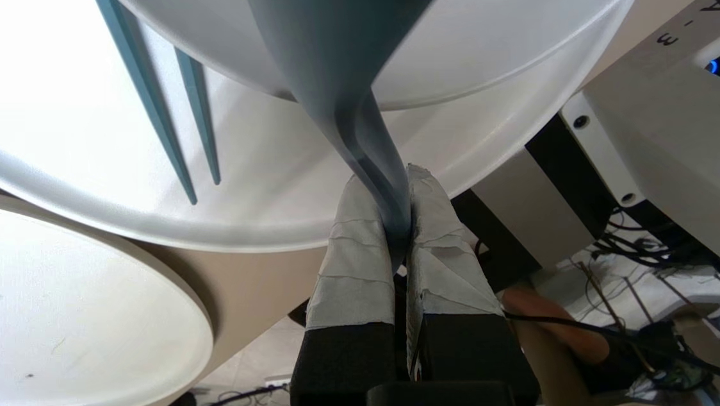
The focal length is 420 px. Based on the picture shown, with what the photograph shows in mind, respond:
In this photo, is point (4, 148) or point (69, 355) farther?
point (69, 355)

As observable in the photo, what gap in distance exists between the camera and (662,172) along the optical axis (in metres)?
0.238

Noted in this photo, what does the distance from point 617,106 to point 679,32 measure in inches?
2.14

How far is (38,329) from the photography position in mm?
226

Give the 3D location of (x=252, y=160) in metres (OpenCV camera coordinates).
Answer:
(-0.045, -0.018, 0.171)

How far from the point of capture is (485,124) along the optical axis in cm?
17.7

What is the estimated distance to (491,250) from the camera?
0.366 metres

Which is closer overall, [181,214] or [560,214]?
[181,214]

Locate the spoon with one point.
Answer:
(327,45)

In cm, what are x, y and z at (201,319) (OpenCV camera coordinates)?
(-9.1, 6.7, 23.7)

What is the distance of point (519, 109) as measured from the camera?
172 mm

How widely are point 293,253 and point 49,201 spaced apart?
11.0 cm

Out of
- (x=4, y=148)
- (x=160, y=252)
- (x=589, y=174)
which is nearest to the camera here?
(x=4, y=148)

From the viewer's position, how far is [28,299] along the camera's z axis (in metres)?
0.207

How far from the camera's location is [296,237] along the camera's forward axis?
0.196 meters

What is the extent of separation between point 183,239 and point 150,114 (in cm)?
5.9

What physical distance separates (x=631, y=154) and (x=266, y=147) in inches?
9.14

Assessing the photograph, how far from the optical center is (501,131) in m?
0.178
